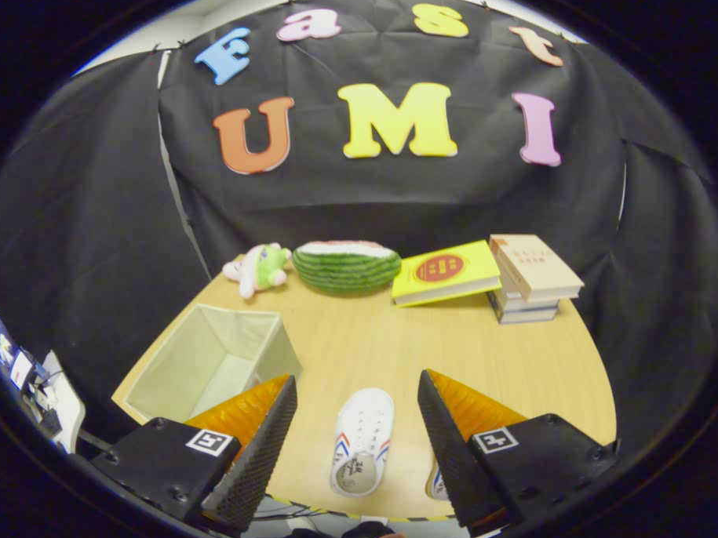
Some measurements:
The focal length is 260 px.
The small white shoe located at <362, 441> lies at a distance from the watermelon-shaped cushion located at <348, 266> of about 455 mm.
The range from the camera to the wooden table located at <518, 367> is 417 mm.
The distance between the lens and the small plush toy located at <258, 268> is 709 mm.
